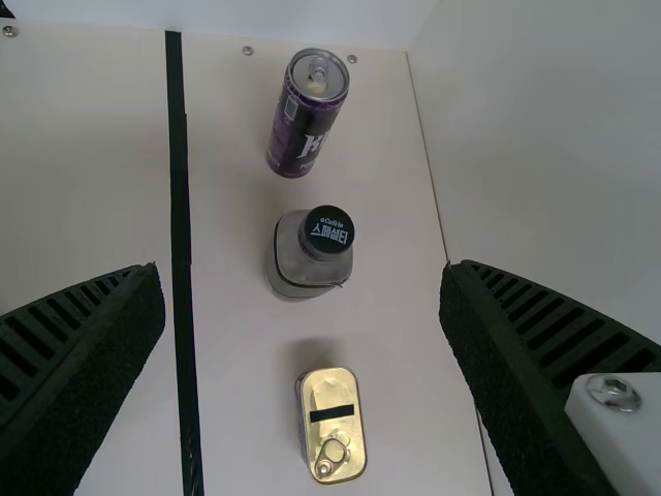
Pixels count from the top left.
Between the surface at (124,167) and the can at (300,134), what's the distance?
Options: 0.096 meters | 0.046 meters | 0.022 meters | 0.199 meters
0.199 meters
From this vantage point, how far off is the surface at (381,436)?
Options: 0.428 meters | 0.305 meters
0.428 meters
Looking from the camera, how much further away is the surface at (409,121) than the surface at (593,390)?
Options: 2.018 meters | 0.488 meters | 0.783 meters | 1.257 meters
0.488 meters
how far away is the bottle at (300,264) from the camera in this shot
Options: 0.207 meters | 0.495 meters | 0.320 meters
0.320 meters
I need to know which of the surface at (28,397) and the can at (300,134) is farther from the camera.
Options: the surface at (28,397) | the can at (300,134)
the can at (300,134)
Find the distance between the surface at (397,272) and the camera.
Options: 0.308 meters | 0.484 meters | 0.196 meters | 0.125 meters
0.484 meters
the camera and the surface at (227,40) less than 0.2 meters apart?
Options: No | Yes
No
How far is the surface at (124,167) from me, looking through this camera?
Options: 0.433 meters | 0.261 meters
0.433 meters
